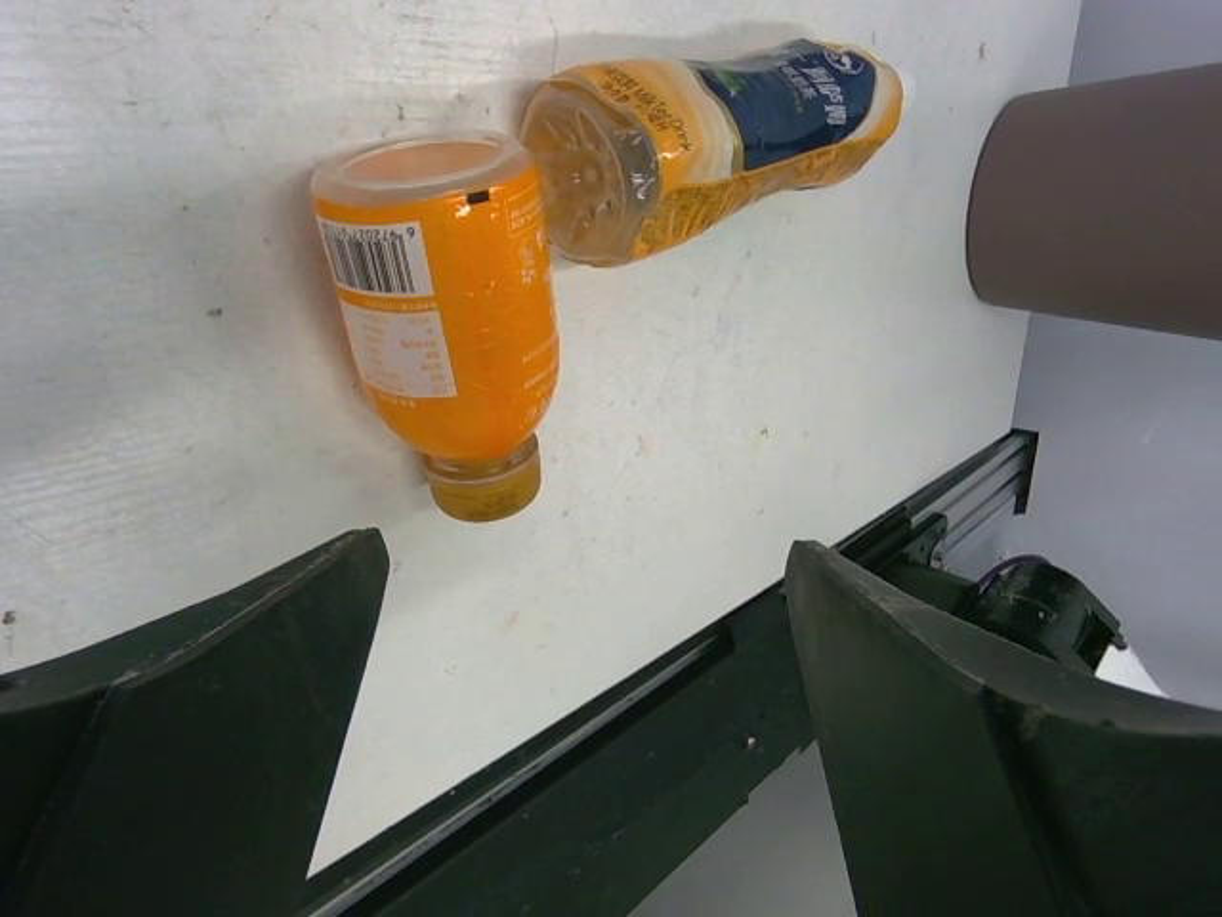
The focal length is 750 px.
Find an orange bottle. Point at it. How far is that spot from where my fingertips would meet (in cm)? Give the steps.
Where the fingertips would meet: at (581, 553), depth ≈ 14.9 cm
Orange bottle: at (430, 220), depth ≈ 18.6 cm
Forward = object depth - fingertip depth = 18.6 - 14.9 = 3.7 cm
Right of the fingertips ≈ -3.9 cm
Down from the fingertips ≈ -7.8 cm
Straight-line distance = sqrt(forward^2 + right^2 + down^2) = sqrt(3.7^2 + (-3.9)^2 + (-7.8)^2) = 9.5 cm
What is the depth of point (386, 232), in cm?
18.7
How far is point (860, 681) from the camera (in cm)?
11.0
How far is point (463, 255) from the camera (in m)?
0.193
